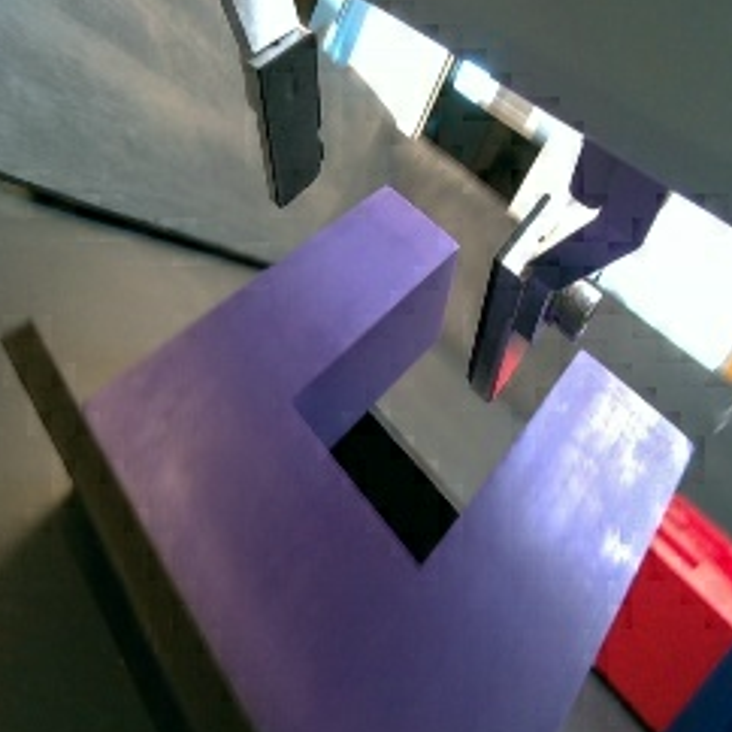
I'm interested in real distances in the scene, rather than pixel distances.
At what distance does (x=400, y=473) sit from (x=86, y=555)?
83mm

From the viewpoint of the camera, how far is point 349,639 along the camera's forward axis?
0.264ft

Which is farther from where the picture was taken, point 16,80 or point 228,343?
point 16,80

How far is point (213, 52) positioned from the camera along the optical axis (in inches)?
13.68

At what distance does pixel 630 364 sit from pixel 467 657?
495mm

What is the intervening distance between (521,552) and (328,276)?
69 mm

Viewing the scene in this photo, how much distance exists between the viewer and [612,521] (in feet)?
0.322

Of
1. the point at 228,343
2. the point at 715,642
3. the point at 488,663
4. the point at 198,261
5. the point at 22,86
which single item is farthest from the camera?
the point at 198,261

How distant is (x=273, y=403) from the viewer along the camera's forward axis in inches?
4.11

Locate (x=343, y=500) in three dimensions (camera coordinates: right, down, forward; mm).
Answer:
(-5, 20, 94)

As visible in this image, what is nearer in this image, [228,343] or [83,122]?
[228,343]

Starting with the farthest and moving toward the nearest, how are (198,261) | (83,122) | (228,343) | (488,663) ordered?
(198,261) > (83,122) > (228,343) > (488,663)

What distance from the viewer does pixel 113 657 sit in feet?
0.332

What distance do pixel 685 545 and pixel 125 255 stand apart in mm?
329

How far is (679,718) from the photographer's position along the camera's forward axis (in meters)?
0.178

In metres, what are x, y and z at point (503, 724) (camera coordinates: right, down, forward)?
(0.022, 0.043, 0.076)

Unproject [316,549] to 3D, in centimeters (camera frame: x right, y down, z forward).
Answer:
(-0.9, 2.6, 8.8)

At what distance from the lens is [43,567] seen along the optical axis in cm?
10.6

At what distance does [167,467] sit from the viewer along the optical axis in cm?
9.3

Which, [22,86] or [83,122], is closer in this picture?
[22,86]

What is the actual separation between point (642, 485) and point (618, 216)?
1.83 inches

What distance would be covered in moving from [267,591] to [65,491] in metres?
0.075

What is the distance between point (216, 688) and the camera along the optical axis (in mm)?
67
